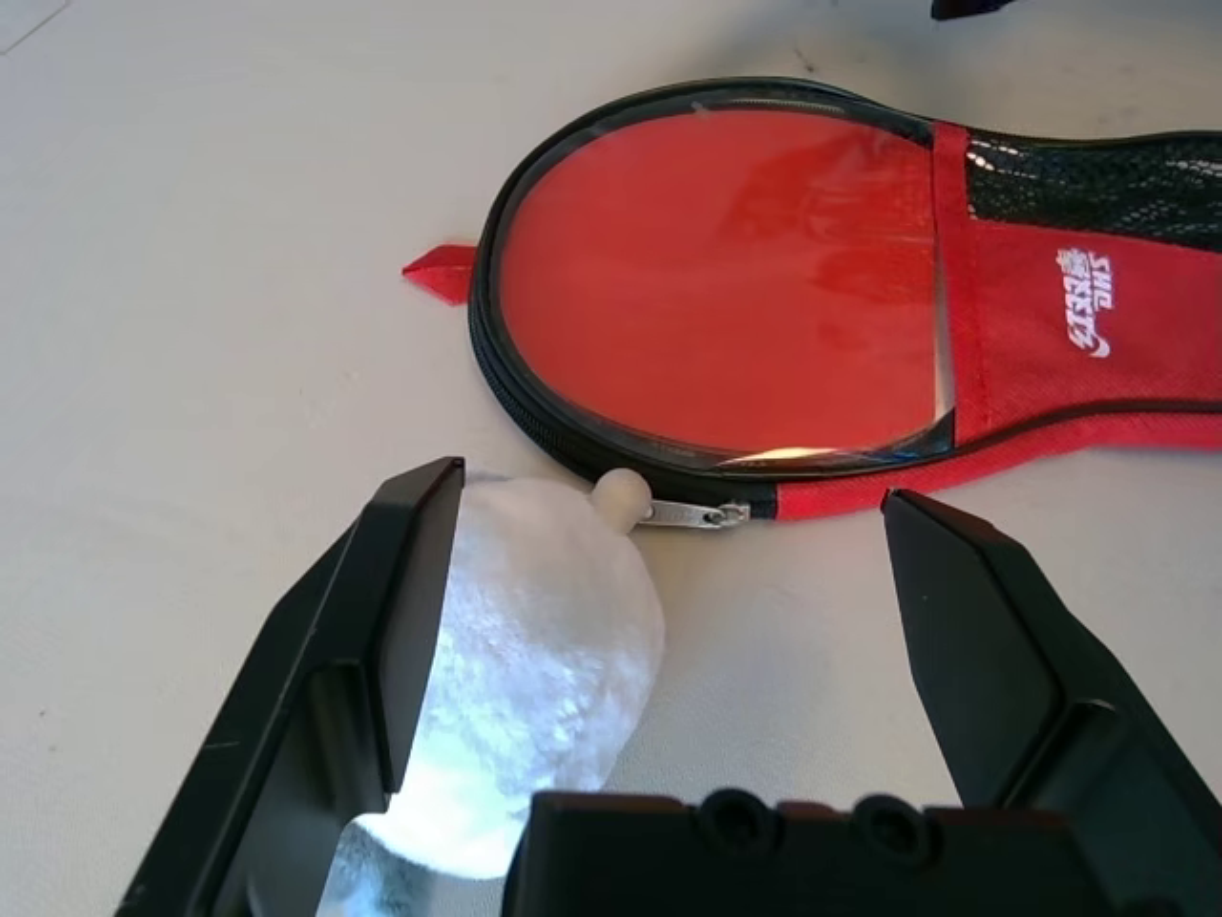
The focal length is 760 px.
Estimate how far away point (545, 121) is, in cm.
30.5
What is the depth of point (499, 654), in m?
0.15
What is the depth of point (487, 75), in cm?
32.0
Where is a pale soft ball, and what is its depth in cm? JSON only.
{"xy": [548, 640], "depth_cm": 15.3}
